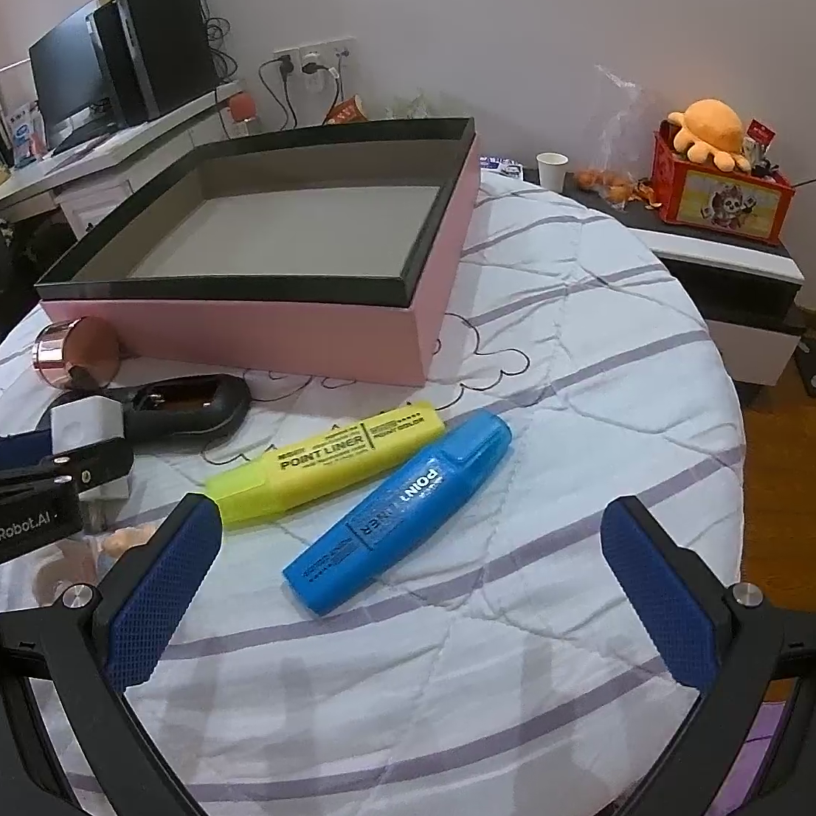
Which way does the blue marker near 443,476 slide in the picture if it's pulled away from the yellow marker near 299,473, left or right?
a) right b) left
Answer: a) right
If this photo were printed on thin paper and held up to a light, would the blue marker near 443,476 look to the right or left of the yellow marker near 299,473 when seen from the front?
a) right b) left
Answer: a) right
Which side of the image centre has room free of the box near 733,204, left or right?
a) right b) left
Answer: b) left
